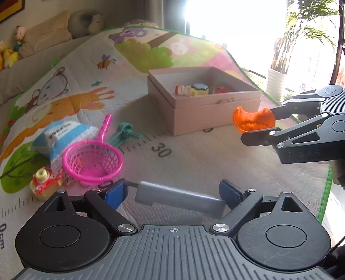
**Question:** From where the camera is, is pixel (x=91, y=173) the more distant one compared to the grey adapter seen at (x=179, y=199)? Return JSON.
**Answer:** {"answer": true}

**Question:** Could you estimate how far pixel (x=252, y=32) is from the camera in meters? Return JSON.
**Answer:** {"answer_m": 1.864}

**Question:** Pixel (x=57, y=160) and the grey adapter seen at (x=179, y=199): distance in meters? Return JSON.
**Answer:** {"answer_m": 0.181}

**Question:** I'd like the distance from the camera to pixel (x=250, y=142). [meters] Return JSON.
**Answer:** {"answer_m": 0.173}

